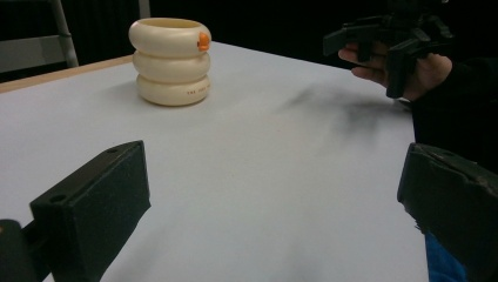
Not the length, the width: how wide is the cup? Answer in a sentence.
The width of the cup is 9.8 cm.
